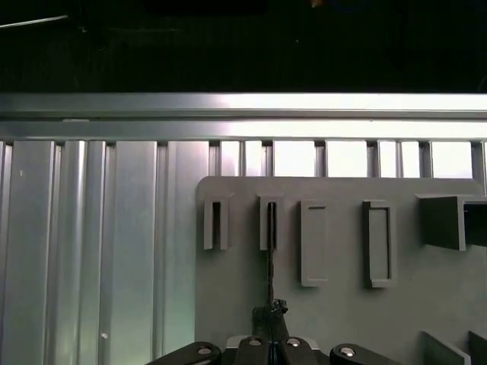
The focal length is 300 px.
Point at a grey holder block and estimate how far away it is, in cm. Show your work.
Pixel: (453, 220)
Edge pixels: (452, 195), (452, 249)
Span in pixels = 249 − 195 = 54 px
Real span ≈ 3.3 cm
Depth = focal length × real span ÷ span in pixels = 300 × 3.3 ÷ 54 = 18.3 cm
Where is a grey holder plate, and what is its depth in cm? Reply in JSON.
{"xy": [364, 277], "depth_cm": 21.4}
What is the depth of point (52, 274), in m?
0.220
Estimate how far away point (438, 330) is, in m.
0.212
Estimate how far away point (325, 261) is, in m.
0.208
